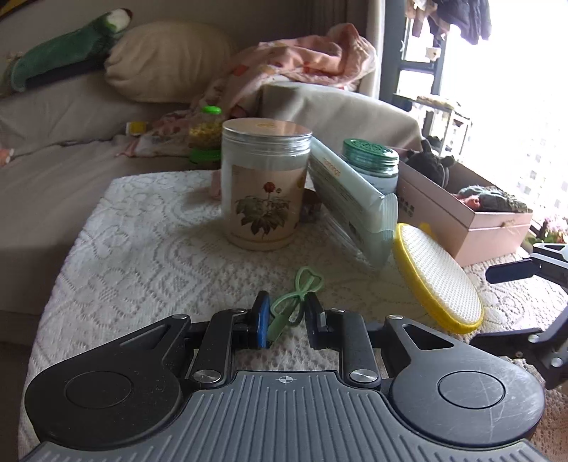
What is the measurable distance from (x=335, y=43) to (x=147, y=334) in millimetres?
723

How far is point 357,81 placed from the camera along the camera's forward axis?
2.164 feet

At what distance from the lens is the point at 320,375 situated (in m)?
0.06

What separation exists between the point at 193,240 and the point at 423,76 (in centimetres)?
306.0

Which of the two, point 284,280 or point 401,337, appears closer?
point 401,337

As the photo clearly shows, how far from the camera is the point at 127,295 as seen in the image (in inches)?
6.49

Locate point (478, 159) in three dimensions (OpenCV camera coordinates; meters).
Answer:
(1.789, -0.698, 1.901)

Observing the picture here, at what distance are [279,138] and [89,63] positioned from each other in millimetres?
927

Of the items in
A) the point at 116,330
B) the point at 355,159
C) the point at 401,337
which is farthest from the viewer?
the point at 355,159

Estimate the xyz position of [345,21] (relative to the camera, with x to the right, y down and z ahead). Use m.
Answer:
(0.189, -0.668, 0.616)

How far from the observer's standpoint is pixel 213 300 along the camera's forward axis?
0.18 m

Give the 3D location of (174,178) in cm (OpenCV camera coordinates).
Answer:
(-14.9, -7.6, 33.1)

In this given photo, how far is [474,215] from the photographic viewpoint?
199mm

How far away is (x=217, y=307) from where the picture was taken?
0.17m

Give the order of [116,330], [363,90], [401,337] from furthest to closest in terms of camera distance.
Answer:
[363,90], [116,330], [401,337]

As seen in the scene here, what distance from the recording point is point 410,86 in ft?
8.00

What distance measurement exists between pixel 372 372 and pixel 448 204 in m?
0.23

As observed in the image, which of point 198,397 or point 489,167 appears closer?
point 198,397

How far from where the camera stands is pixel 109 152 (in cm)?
58.1

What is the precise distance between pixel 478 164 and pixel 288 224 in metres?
2.54

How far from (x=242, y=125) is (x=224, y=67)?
57.0cm

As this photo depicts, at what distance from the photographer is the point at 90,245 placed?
20.1cm
